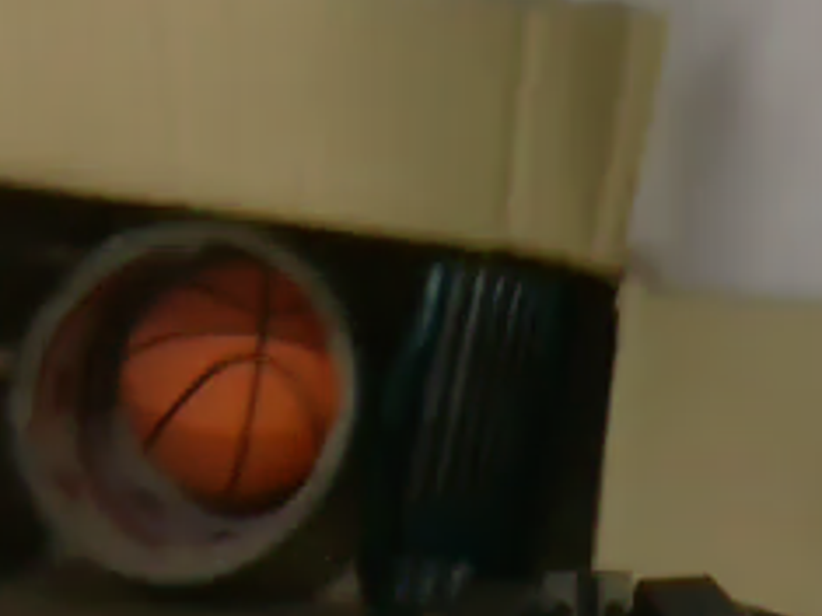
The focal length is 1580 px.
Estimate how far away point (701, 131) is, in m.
0.450
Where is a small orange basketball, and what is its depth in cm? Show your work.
Location: (229, 355)
Opposite edges: (155, 302), (313, 461)
Size in the image = sqrt((313 - 155)**2 + (461 - 302)**2) = 224 px
Real size ~ 5.7 cm
Depth = focal length * real size / size in the image = 1580 * 5.7 / 224 = 40.2 cm
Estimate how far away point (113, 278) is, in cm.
39.4
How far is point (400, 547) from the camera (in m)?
0.417
